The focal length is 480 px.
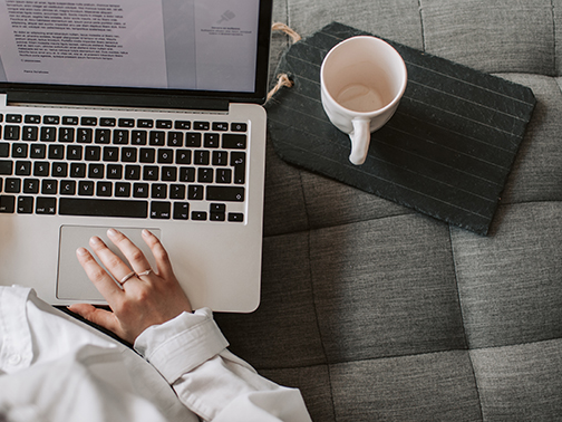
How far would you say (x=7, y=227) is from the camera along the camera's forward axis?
0.60 meters

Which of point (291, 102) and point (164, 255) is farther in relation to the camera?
point (291, 102)

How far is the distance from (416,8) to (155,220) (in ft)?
1.72

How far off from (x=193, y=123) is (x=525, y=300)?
20.4 inches

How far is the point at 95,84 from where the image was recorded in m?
0.62

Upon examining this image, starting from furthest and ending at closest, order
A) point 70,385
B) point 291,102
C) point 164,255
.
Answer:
point 291,102
point 164,255
point 70,385

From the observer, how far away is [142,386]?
0.57 m

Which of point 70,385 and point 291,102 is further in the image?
point 291,102

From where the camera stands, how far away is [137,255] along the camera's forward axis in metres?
0.60

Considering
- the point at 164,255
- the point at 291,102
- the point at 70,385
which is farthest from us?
the point at 291,102

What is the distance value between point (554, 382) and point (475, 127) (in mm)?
365

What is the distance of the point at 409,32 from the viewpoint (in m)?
0.77

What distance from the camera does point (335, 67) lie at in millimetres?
661

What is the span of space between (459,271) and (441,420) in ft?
0.67

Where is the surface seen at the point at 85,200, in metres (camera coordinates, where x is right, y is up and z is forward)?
(-0.26, 0.01, 0.62)

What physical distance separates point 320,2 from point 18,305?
62 cm

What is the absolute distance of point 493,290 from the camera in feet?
2.26

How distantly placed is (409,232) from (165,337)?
37 cm

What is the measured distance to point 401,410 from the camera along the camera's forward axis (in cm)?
66

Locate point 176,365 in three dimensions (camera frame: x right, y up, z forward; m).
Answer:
(-0.13, -0.19, 0.59)

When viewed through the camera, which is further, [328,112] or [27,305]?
[328,112]

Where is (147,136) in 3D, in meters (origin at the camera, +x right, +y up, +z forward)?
(-0.18, 0.10, 0.63)

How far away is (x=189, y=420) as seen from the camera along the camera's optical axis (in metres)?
0.59
